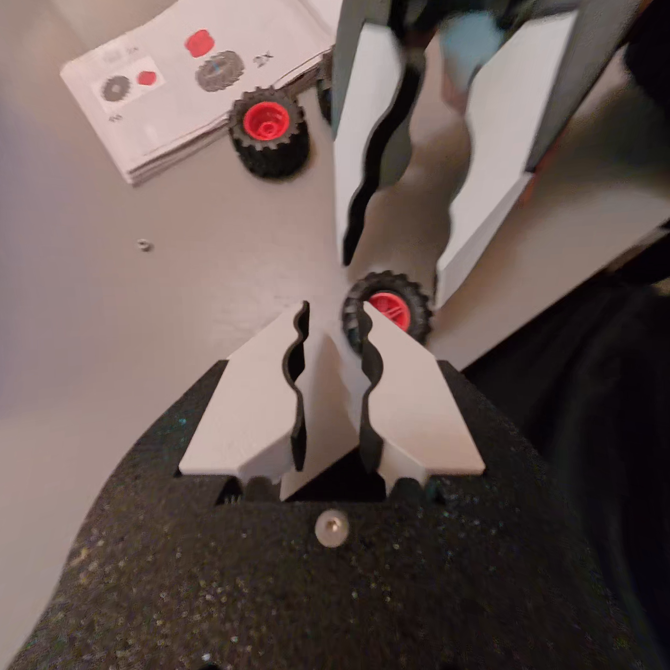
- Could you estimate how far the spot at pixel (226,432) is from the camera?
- Approximately 0.071 m.
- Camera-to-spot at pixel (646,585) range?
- Approximately 0.143 m.
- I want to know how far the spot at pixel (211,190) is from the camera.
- Approximately 0.210 m.
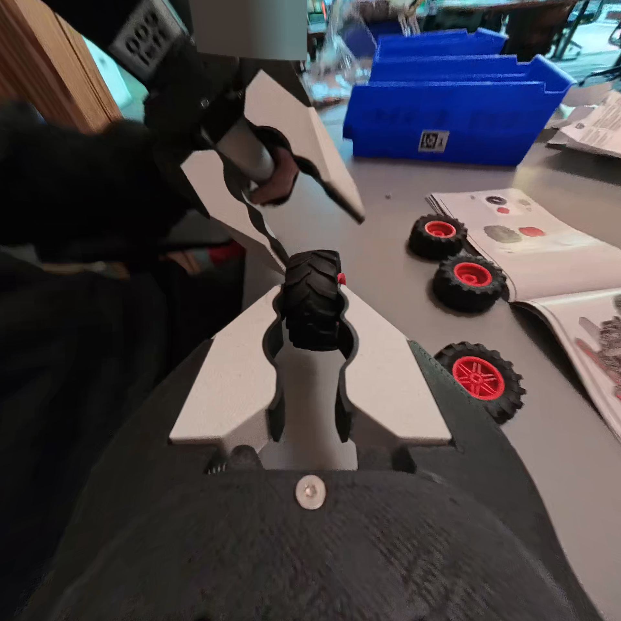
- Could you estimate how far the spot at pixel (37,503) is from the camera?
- Approximately 0.159 m.
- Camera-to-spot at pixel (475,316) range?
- Approximately 0.231 m.
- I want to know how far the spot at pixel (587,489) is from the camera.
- Approximately 0.149 m.
